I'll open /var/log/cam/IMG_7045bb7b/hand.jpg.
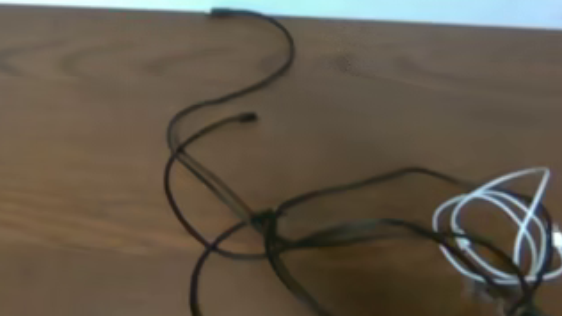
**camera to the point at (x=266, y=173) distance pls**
Around 608 mm

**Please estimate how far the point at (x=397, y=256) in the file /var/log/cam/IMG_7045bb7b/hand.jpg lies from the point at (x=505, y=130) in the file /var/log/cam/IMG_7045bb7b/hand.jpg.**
Around 211 mm

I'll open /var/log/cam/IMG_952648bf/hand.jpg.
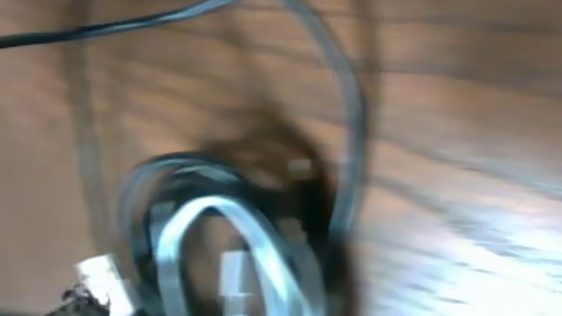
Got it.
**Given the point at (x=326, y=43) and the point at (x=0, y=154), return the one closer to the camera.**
The point at (x=326, y=43)

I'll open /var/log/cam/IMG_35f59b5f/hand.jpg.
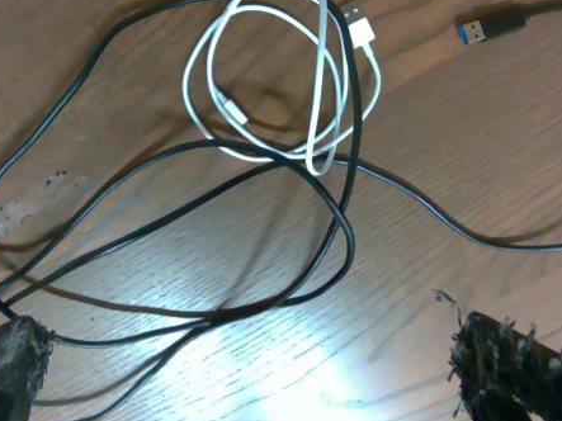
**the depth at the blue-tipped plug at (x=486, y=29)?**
Around 267 mm

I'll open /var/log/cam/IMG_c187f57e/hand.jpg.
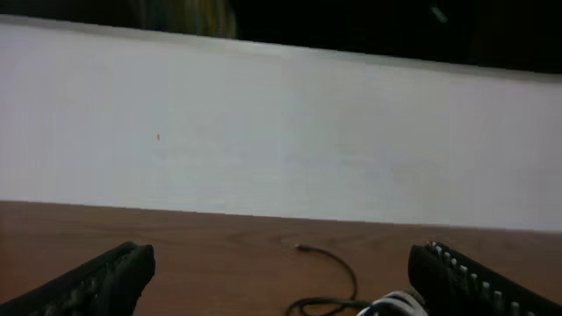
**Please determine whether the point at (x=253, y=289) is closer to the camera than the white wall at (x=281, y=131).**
Yes

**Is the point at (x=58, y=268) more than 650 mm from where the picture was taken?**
No

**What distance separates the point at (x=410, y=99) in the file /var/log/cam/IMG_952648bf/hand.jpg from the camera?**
Around 148 mm

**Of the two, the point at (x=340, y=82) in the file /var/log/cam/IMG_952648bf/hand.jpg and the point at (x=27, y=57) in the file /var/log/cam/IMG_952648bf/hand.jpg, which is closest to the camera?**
The point at (x=340, y=82) in the file /var/log/cam/IMG_952648bf/hand.jpg

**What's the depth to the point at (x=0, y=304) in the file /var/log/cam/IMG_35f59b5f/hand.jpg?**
Around 262 mm

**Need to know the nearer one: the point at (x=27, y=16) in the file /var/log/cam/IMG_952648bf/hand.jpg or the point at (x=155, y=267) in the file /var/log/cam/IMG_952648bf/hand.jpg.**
The point at (x=155, y=267) in the file /var/log/cam/IMG_952648bf/hand.jpg

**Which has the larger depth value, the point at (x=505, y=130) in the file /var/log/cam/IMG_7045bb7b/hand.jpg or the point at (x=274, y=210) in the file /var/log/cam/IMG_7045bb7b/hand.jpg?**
The point at (x=505, y=130) in the file /var/log/cam/IMG_7045bb7b/hand.jpg

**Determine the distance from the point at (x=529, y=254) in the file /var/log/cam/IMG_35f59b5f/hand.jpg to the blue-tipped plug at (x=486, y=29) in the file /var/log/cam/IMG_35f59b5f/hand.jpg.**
Around 163 mm

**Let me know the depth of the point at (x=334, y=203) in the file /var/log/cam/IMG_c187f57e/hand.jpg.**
Around 640 mm

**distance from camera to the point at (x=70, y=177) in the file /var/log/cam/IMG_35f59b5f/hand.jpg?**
Around 252 mm

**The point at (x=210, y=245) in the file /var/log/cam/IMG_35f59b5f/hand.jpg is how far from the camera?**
Around 278 mm

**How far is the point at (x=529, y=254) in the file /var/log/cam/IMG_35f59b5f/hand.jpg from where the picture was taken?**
Around 319 mm

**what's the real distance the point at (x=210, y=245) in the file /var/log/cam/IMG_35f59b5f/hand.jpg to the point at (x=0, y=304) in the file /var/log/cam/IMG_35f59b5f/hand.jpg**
Around 150 mm

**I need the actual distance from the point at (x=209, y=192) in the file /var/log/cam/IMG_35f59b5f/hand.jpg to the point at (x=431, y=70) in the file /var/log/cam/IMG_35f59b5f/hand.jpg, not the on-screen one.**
Around 164 mm

